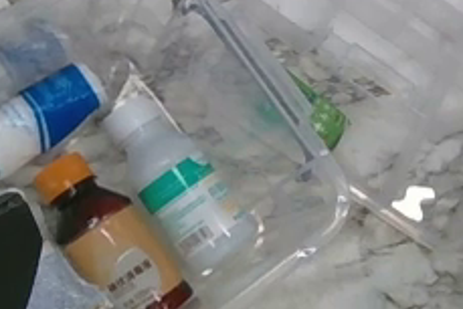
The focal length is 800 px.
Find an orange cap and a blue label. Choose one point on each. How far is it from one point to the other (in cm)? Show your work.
Orange cap: at (69, 170), depth ~ 41.1 cm
Blue label: at (63, 99), depth ~ 42.3 cm
Offset across the image ~ 3.7 cm
Depth offset = 42.3 - 41.1 = 1.2 cm
Straight-line distance = sqrt(offset across the image**2 + depth offset**2) = sqrt(3.7**2 + 1.2**2) = 3.9 cm
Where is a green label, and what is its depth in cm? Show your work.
Pixel: (172, 184)
Opposite edges: (144, 203), (204, 162)
Size in pixels = sqrt((204 - 144)**2 + (203 - 162)**2) = 73 px
Real size ~ 3.8 cm
Distance = focal length * real size / size in pixels = 800 * 3.8 / 73 = 41.6 cm
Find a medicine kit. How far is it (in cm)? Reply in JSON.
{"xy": [195, 104], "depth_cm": 48.4}
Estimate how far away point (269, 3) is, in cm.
52.2
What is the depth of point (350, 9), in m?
0.54
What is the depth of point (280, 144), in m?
0.47
